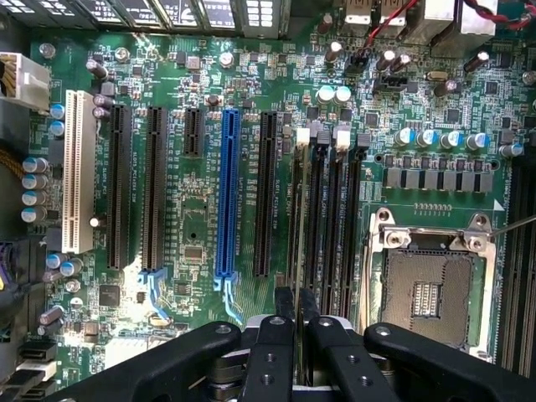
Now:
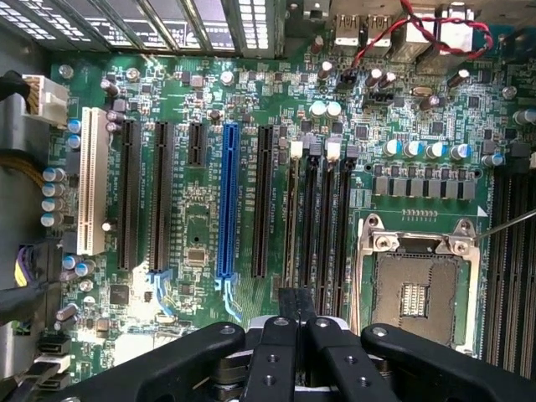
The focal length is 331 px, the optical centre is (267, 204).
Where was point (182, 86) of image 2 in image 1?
[177, 68]
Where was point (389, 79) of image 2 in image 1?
[402, 61]
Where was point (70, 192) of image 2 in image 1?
[54, 184]
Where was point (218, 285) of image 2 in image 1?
[217, 285]
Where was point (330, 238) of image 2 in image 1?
[338, 234]
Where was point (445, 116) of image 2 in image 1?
[461, 103]
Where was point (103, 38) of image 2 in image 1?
[89, 13]
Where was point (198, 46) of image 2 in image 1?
[195, 24]
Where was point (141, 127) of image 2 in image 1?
[131, 113]
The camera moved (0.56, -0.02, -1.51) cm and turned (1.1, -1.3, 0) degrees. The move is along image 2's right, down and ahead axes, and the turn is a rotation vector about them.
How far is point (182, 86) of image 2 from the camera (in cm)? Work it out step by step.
In image 1: (177, 68)
Lens distortion: small
Without the rotation = (177, 68) rotated by (-1.1, 1.3, 0) degrees = (186, 76)
Shift in y = 76 - 86 = -10 px
Pixels from centre = 76 - 204 = -128 px
Depth = (focal length · move down - pixels from centre · move ahead) / shift = (331 · (-0.02) - (-128) · (-1.51)) / (-10) = (-6.62 - 193.28) / (-10) = -199.9 / (-10) = 20.0 cm
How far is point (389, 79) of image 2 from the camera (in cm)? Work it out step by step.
In image 1: (402, 61)
Lens distortion: small
Without the rotation = (402, 61) rotated by (-1.1, 1.3, 0) degrees = (410, 67)
Shift in x = 410 - 389 = 21 px
Pixels from centre = 410 - 267 = 143 px
Depth = (focal length · move right - pixels from centre · move ahead) / shift = (331 · 0.56 - 143 · (-1.51)) / 21 = (185.36 - (-215.93)) / 21 = 401.29 / 21 = 19.1 cm
